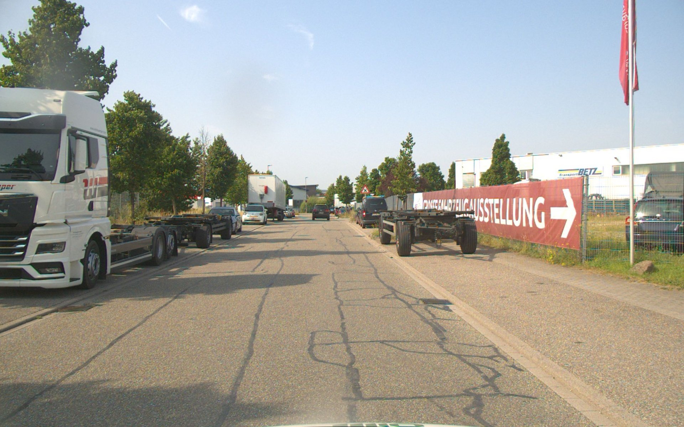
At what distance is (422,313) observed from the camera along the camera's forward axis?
8.65m

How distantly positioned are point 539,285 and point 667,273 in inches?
97.9

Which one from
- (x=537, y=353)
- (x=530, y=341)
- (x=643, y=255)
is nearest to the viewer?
(x=537, y=353)

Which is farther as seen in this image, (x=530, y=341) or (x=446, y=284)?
(x=446, y=284)

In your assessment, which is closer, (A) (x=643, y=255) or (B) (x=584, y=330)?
(B) (x=584, y=330)

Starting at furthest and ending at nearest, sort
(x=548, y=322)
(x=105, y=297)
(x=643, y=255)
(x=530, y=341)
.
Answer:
(x=643, y=255) > (x=105, y=297) > (x=548, y=322) > (x=530, y=341)

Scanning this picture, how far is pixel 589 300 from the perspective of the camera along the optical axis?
8.92 meters

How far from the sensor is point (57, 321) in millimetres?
8480

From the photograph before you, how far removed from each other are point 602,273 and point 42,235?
1076 centimetres

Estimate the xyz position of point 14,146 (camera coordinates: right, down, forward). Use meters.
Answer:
(-5.87, -1.06, 10.12)

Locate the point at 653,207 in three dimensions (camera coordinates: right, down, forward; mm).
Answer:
(6770, -56, 12744)

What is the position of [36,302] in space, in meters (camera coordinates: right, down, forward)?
(-5.46, 1.54, 10.08)

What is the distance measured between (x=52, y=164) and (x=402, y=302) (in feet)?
21.4

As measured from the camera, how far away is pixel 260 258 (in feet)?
57.8

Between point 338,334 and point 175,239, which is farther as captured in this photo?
point 175,239

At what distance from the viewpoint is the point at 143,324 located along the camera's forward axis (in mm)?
8083

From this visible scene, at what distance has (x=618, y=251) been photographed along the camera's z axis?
1362 centimetres

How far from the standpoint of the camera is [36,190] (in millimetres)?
9691

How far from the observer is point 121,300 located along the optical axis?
10.3m

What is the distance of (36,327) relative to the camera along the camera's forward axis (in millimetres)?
8160

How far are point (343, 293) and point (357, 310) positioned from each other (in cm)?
177

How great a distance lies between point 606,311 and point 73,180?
9.02 m

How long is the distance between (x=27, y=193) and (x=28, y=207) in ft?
0.78
